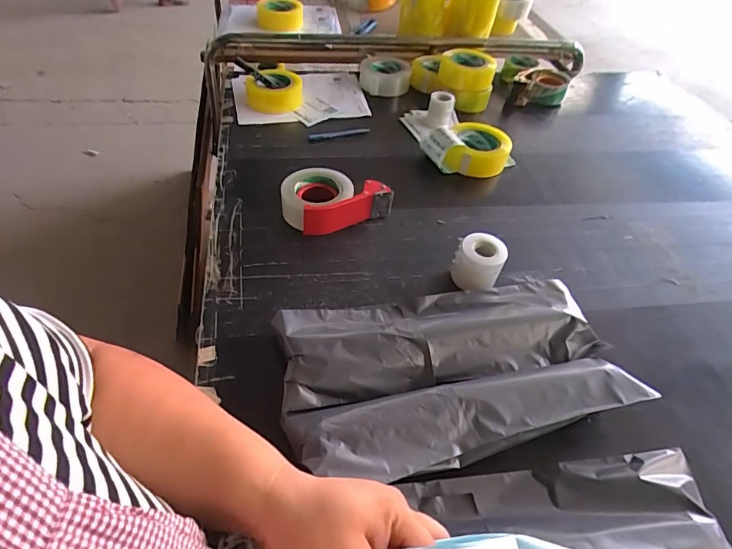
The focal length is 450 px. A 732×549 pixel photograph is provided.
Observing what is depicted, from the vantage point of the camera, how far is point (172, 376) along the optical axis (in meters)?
0.363

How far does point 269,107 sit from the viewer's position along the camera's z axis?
3.073 ft

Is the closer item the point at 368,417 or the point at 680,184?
the point at 368,417

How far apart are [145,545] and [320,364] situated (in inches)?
11.43

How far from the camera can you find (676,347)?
645 mm

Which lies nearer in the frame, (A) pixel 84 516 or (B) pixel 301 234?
(A) pixel 84 516

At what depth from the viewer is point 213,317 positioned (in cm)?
59.6

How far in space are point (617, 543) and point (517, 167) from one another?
659 millimetres

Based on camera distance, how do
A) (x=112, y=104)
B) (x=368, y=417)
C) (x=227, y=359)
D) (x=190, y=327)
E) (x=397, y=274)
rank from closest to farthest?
1. (x=368, y=417)
2. (x=227, y=359)
3. (x=397, y=274)
4. (x=190, y=327)
5. (x=112, y=104)

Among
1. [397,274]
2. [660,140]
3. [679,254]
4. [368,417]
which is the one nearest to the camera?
[368,417]

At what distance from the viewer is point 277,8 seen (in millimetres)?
1250

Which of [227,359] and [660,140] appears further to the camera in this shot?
[660,140]

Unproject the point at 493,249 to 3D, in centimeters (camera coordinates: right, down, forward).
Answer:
(18.1, -3.7, 65.5)

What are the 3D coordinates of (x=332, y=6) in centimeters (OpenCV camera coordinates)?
(-10.7, -83.2, 134.8)

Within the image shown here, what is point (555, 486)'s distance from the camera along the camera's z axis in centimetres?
47.6

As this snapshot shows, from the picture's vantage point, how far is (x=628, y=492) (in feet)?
1.533

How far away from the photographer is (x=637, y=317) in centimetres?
67.5

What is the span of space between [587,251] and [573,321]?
0.210 meters

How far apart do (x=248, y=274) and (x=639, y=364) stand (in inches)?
21.76

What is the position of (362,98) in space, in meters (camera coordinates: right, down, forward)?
(-0.011, -0.418, 1.041)

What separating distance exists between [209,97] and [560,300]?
38.46 inches

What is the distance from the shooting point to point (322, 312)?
1.925 ft

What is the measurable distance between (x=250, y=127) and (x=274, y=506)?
79.7 centimetres
